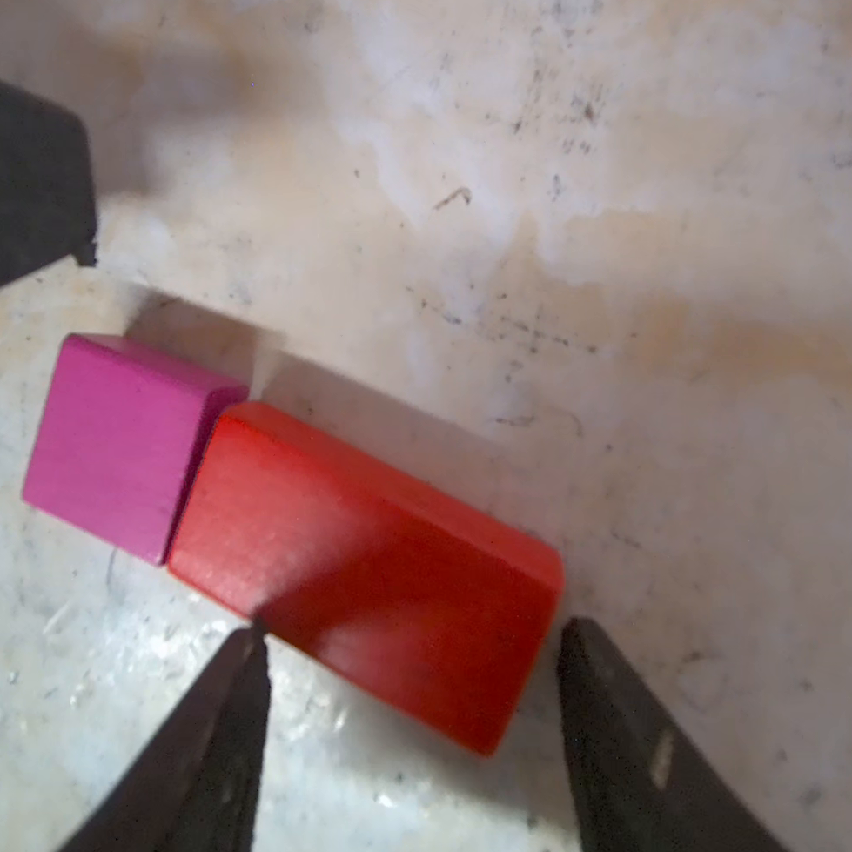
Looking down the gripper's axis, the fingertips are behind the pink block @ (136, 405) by 2.4 cm.
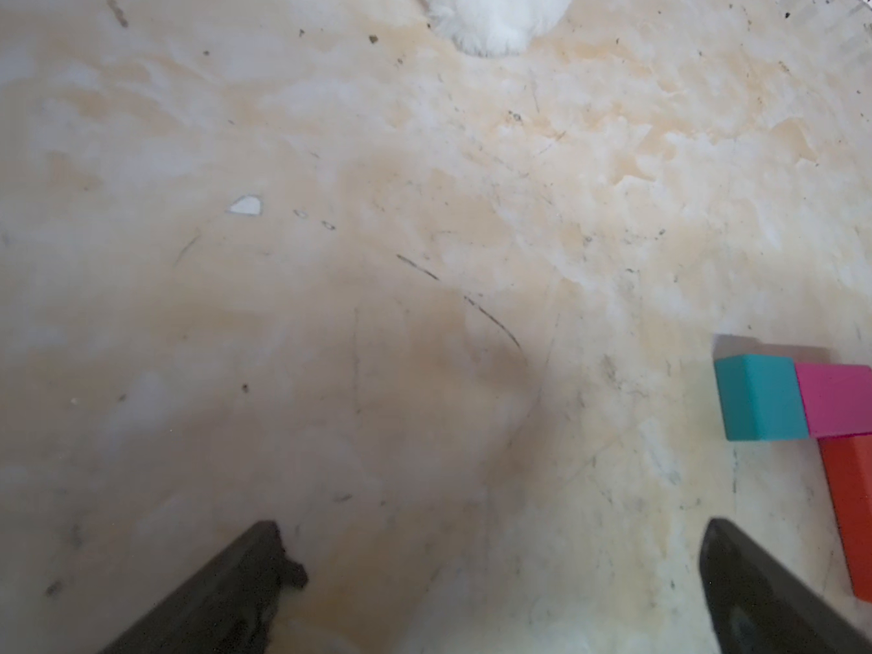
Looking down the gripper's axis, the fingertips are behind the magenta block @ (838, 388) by 8.9 cm.
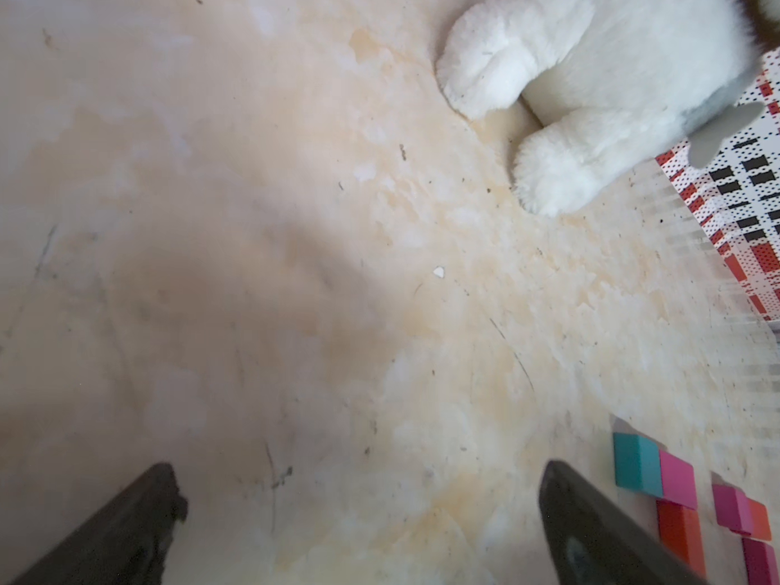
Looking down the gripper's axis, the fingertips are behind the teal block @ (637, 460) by 9.6 cm.
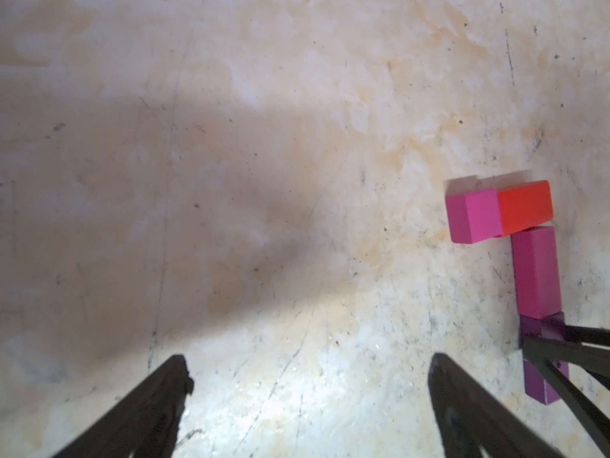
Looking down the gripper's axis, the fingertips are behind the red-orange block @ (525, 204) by 10.9 cm.
